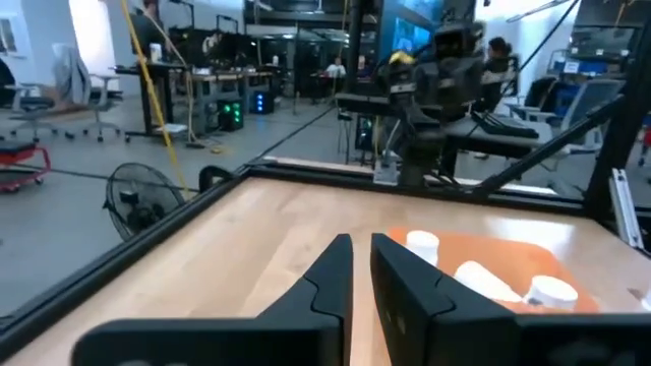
Which has the larger distance to the camera, the spot at pixel (85, 119) or the spot at pixel (57, 259)?

The spot at pixel (85, 119).

distance from the spot at pixel (57, 259) to the spot at pixel (554, 60)? [meters] Round it.

5.2 m.

How far from the camera would you say the spot at pixel (568, 240) is? [meters] Round it.

0.6 m.

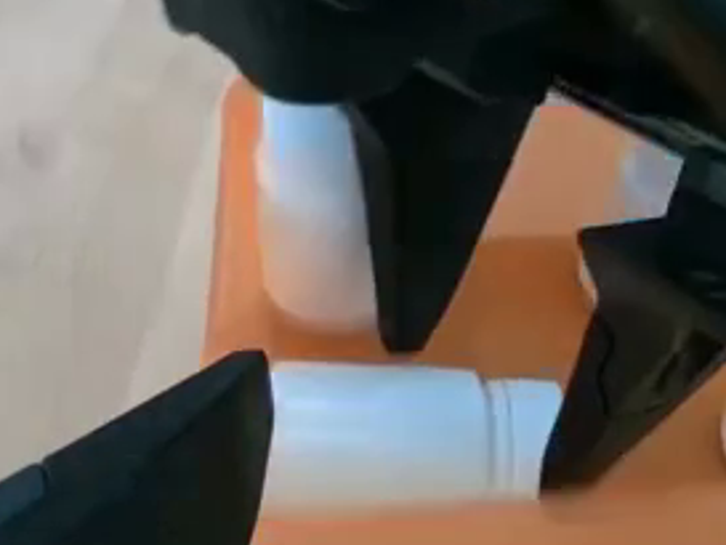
Which has the larger distance to the camera, the spot at pixel (277, 211) or the spot at pixel (703, 291)?

The spot at pixel (277, 211).

distance from the spot at pixel (360, 243) to the spot at pixel (724, 325)? [meters] Round it.

0.1 m.

How far from the camera would you say the spot at pixel (360, 243) is? [meters] Round it.

0.2 m.

